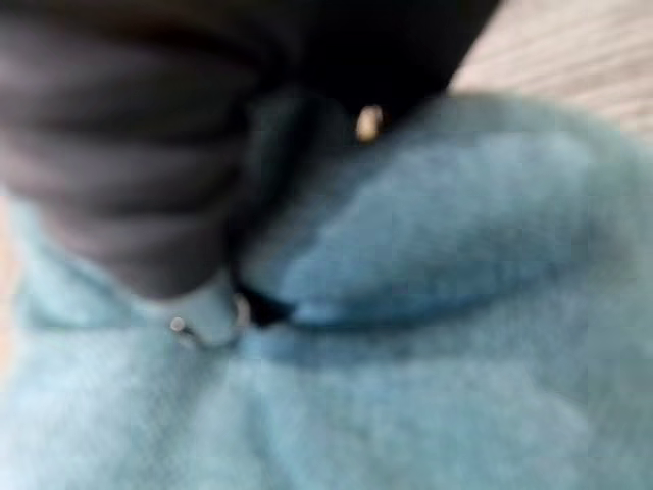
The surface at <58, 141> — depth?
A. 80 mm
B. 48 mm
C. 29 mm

A

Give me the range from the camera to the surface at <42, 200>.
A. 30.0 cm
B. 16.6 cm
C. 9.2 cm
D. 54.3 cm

C

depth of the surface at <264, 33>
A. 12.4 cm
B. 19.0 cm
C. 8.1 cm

C

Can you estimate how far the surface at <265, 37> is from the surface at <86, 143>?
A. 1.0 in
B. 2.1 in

B

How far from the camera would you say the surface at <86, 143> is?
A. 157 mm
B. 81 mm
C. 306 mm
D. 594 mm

B

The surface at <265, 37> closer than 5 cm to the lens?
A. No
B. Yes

A

